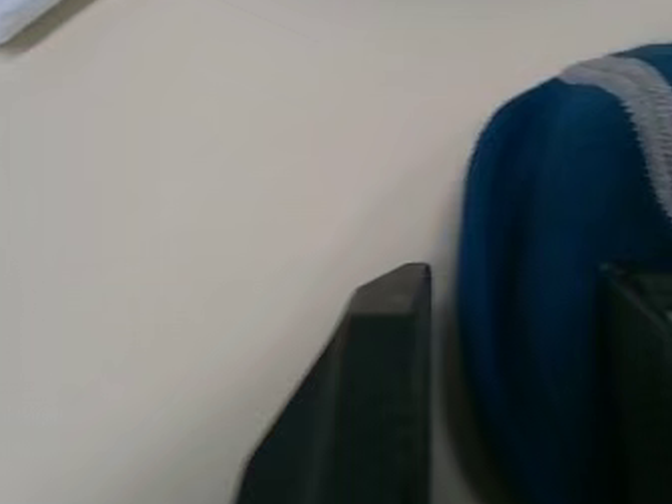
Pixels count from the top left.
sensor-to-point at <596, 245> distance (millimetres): 92
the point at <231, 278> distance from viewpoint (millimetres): 110
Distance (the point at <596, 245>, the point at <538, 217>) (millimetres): 8
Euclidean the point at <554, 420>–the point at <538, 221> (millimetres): 23
